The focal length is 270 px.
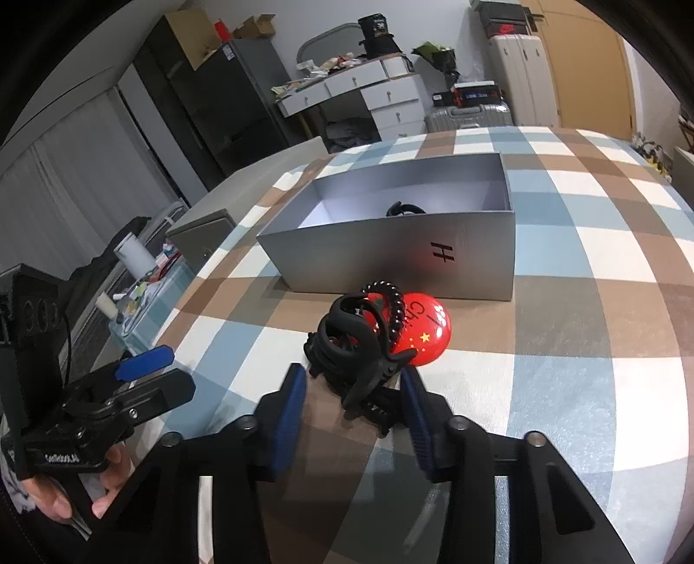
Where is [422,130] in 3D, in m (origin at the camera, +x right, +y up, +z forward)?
(0.421, 1.062, 1.383)

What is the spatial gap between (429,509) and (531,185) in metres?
0.30

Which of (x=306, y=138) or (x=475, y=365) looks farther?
(x=306, y=138)

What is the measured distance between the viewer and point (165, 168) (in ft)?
7.34

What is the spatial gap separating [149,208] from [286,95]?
7.462 ft

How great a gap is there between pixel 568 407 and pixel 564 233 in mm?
146

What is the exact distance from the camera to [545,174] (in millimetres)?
228

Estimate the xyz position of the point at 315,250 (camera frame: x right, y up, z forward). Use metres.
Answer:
(-0.027, 0.036, 0.183)

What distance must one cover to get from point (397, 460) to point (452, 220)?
123 mm

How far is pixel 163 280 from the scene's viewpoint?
0.76m

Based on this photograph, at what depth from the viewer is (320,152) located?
0.61 meters

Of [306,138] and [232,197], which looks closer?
[232,197]

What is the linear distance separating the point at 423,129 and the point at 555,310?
1.67 meters

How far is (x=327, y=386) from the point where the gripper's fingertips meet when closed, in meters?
0.04

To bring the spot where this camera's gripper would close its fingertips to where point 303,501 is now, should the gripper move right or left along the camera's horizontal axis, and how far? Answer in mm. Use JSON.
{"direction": "left", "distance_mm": 28}

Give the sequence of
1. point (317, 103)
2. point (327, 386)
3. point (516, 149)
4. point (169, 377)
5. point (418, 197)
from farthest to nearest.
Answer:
1. point (317, 103)
2. point (516, 149)
3. point (418, 197)
4. point (327, 386)
5. point (169, 377)

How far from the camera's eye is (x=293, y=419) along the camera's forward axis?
0.09 metres

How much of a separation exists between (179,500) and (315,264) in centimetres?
17.2

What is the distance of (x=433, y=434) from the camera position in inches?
2.89

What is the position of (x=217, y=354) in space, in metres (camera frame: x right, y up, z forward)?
(-0.126, -0.049, 0.221)

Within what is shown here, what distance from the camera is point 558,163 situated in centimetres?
23.4

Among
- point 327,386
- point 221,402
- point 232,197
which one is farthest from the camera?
point 232,197

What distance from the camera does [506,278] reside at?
13.7cm

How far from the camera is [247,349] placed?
0.691ft

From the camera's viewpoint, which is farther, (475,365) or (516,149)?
(516,149)

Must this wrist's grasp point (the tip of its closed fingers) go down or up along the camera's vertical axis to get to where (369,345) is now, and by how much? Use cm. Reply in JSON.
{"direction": "up", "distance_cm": 1.8}

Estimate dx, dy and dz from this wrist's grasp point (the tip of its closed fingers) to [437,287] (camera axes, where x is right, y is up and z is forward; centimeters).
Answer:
(5.2, 4.5, 3.6)
